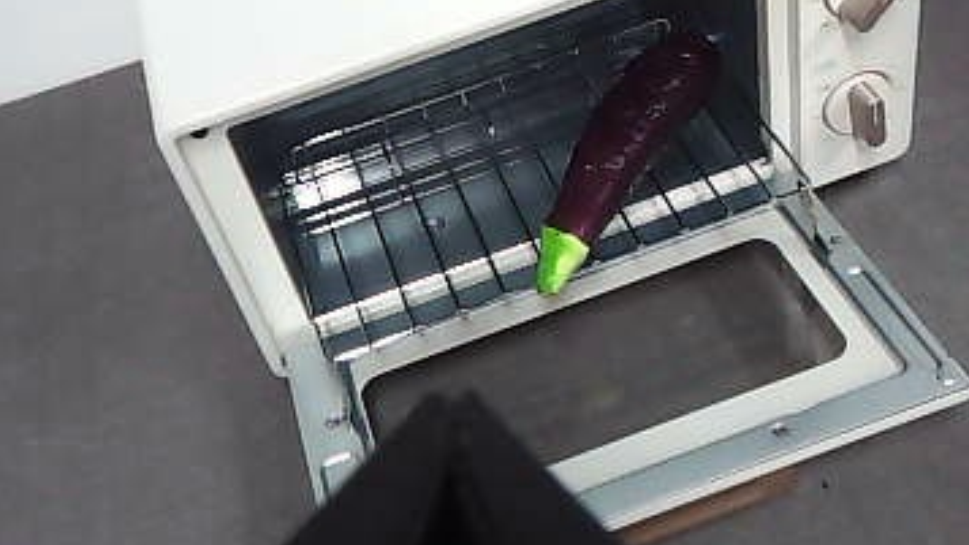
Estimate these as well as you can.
Query: how wide would u say the eggplant seen at (x=666, y=82) is
Result: The eggplant seen at (x=666, y=82): about 0.036 m.
Query: Can you tell how far the eggplant seen at (x=666, y=82) is from the camera?
Result: 0.611 m, roughly.
Query: Calculate the distance from the eggplant seen at (x=666, y=82) to the green cap seen at (x=565, y=253).
Result: Roughly 0.105 m.
